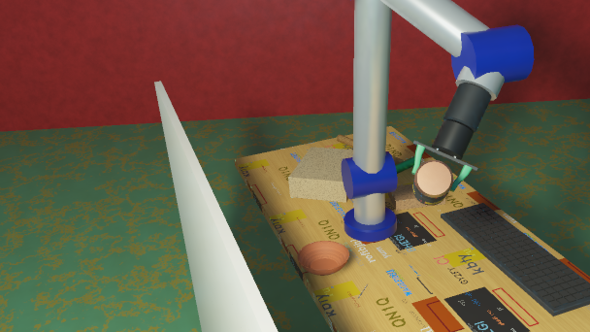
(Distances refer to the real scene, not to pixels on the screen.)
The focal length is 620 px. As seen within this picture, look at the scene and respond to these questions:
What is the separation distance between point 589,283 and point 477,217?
1.093 feet

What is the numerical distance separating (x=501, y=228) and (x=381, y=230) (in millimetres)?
293

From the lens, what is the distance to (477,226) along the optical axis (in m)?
1.54

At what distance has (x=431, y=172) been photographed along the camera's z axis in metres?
1.07

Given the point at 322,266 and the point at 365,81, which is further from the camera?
the point at 322,266

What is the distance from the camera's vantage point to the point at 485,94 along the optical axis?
1115mm

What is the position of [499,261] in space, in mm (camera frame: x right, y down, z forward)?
(466, 218, 1408)

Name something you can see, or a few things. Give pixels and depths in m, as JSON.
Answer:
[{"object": "box", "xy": [319, 175], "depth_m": 1.758}, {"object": "can", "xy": [432, 182], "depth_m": 1.066}, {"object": "keyboard", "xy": [523, 260], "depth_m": 1.399}, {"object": "bowl", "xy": [323, 257], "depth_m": 1.496}]

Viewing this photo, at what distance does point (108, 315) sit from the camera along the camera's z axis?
2.51 m

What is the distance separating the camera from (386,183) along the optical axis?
59.05 inches

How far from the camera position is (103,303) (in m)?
2.58

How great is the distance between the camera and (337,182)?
1716 mm

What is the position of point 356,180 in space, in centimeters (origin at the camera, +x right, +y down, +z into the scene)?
(14.7, 3.4, 148.1)

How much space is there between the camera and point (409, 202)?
5.473ft

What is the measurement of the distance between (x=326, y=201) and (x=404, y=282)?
0.43 m

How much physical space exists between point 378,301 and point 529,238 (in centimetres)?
42.3
